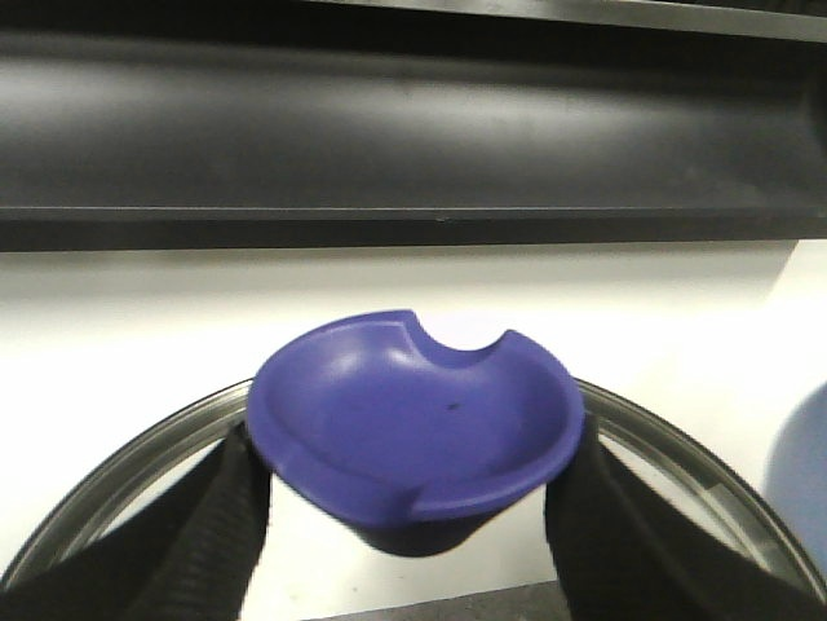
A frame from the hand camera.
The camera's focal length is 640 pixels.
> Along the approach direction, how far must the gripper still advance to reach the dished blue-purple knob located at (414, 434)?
6 mm
